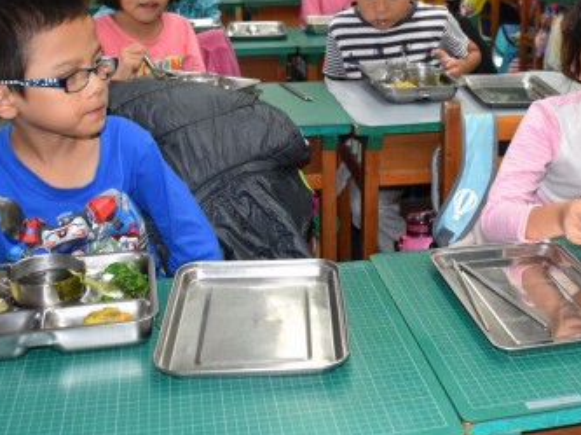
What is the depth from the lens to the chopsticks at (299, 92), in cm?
253.3
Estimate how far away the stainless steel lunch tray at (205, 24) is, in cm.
341.6
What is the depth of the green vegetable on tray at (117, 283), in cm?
115.1
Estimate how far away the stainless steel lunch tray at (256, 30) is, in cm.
360.3
